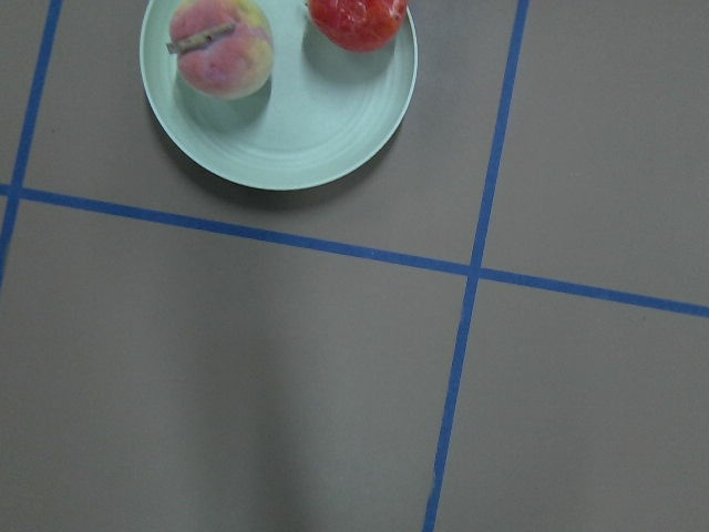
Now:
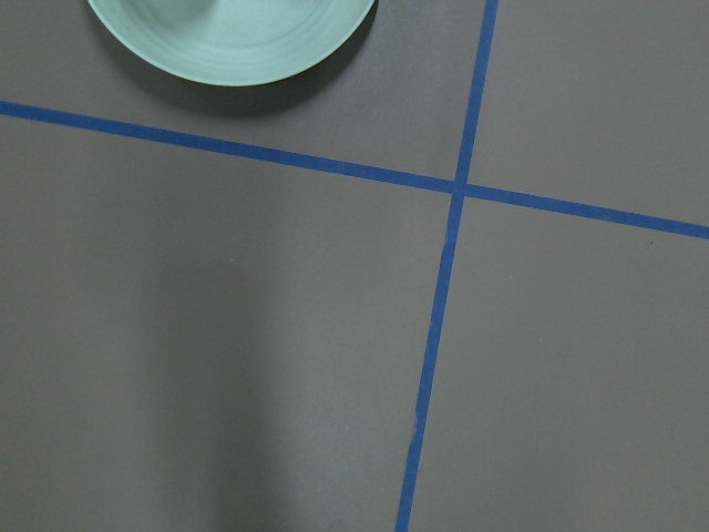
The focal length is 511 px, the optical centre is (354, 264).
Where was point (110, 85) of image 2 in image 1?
[170, 183]
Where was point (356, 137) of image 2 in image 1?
[383, 228]
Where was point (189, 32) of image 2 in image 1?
[240, 138]
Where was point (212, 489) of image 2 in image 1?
out of view
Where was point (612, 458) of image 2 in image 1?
[609, 511]
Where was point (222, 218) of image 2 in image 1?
[265, 298]
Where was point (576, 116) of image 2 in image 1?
[576, 209]
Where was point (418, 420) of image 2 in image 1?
[436, 477]
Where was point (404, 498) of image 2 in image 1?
out of view
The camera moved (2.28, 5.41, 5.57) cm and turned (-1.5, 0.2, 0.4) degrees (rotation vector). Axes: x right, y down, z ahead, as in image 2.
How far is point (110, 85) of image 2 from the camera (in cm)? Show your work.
Same point in image 1: (170, 183)
Lens distortion: small
Without the rotation = (170, 183) rotated by (1.5, -0.2, -0.4) degrees = (167, 170)
Disparity in y = 170 − 85 = 85 px
Pixels from centre = 170 − 264 = -94 px
Depth = (focal length × move down − pixels from centre × move ahead) ÷ disparity = (511 × 5.41 − (-94) × 5.57) ÷ 85 = (2764.51 − (-523.58)) ÷ 85 = 3288.09 ÷ 85 = 38.7 cm
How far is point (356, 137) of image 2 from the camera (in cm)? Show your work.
Same point in image 1: (383, 228)
Lens distortion: small
Without the rotation = (383, 228) rotated by (1.5, -0.2, -0.4) degrees = (381, 214)
Disparity in y = 214 − 137 = 77 px
Pixels from centre = 214 − 264 = -50 px
Depth = (focal length × move down − pixels from centre × move ahead) ÷ disparity = (511 × 5.41 − (-50) × 5.57) ÷ 77 = (2764.51 − (-278.5)) ÷ 77 = 3043.01 ÷ 77 = 39.5 cm
